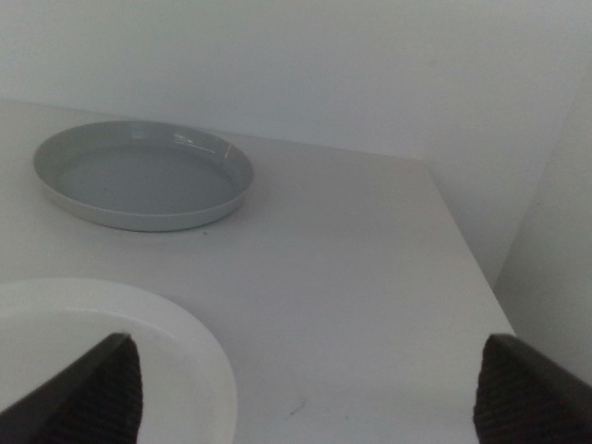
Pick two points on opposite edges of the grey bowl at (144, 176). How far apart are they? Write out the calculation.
Physical span: about 18.2 cm
Opposite edges: (34, 166), (249, 185)
Apparent span = sqrt((249 - 34)^2 + (185 - 166)^2) = 216 px
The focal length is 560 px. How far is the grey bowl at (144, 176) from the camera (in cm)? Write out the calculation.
Depth = focal length * physical span / apparent span = 560 * 18.2 / 216 = 47.2 cm
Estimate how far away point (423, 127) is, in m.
0.639
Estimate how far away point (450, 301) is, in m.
0.427
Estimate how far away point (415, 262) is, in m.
0.467
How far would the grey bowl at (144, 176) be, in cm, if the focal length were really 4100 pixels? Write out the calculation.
Depth = focal length * physical span / apparent span = 4100 * 18.2 / 216 = 345.5 cm
